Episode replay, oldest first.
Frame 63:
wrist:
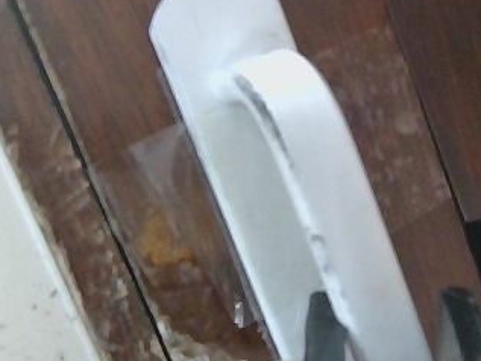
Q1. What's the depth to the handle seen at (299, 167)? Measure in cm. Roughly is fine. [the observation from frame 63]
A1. 13

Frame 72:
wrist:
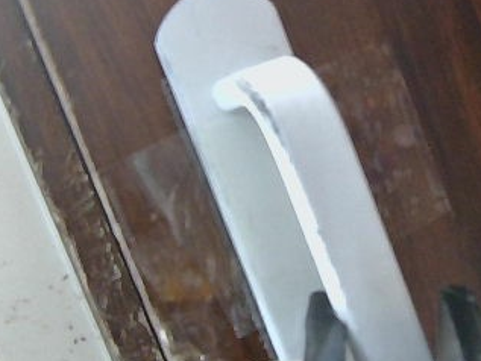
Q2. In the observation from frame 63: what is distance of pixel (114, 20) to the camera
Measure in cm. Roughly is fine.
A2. 15

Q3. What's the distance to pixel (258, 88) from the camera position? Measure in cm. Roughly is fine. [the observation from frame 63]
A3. 13

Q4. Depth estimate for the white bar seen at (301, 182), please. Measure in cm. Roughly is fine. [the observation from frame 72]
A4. 13

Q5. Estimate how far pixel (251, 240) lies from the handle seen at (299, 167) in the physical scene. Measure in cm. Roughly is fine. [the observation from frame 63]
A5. 3

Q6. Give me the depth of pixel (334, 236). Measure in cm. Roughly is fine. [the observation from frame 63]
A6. 13

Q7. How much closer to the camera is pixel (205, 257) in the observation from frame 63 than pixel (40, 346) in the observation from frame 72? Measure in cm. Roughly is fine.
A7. 5

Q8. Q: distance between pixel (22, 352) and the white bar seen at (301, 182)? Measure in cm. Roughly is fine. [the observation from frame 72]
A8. 12

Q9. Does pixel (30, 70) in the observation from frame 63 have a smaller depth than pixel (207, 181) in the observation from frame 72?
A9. yes

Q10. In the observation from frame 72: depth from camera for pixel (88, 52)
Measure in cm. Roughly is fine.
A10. 20

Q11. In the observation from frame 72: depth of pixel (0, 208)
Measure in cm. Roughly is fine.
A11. 21

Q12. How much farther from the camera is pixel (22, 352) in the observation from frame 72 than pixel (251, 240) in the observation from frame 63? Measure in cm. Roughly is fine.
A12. 5

